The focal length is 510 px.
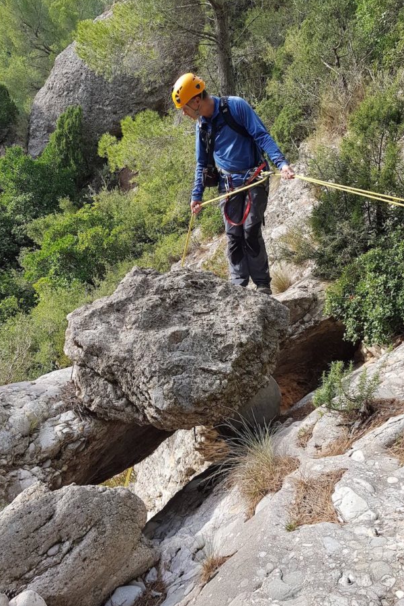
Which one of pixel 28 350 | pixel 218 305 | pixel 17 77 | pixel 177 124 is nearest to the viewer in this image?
pixel 218 305

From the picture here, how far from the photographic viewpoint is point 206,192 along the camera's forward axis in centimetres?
1080

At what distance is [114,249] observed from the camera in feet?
36.2

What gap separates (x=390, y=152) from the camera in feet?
18.4

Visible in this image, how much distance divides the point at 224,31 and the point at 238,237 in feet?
21.6

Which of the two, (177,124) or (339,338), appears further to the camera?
(177,124)

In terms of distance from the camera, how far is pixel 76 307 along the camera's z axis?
801 centimetres

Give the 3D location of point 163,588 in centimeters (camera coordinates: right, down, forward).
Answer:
(-24, 179, 321)

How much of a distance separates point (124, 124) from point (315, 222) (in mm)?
11477

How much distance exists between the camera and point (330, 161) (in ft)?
20.8

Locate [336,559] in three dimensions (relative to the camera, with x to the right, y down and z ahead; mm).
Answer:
(671, 1282, 2560)

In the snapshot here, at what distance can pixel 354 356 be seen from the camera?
5.53 meters

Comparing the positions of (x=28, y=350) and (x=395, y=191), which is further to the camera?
(x=28, y=350)

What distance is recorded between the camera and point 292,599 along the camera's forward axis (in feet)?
7.95

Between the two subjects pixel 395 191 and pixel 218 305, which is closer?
pixel 218 305

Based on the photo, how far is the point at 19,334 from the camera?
7.13 m

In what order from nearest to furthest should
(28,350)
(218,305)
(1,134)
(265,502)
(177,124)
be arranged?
(265,502) < (218,305) < (28,350) < (177,124) < (1,134)

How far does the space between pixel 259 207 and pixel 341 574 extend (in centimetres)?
333

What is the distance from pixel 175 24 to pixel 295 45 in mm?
2755

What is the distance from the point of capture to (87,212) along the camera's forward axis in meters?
12.5

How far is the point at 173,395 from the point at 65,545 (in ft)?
3.74

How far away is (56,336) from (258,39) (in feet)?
34.4

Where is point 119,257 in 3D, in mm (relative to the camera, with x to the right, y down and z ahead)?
(-1799, -981, 10997)
